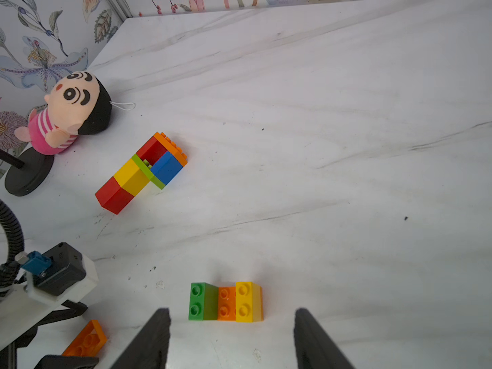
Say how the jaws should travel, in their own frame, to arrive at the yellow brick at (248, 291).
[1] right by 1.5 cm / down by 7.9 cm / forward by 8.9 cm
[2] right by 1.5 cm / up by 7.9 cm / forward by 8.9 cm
1
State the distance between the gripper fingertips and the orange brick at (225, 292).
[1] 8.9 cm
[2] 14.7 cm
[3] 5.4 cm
2
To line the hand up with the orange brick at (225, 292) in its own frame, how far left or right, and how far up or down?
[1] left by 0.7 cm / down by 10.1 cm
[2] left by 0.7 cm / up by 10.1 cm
1
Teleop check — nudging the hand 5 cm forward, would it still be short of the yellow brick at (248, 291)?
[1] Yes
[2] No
1
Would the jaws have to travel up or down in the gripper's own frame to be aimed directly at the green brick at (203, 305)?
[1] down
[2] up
1
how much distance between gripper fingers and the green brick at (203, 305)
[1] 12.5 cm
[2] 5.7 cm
1
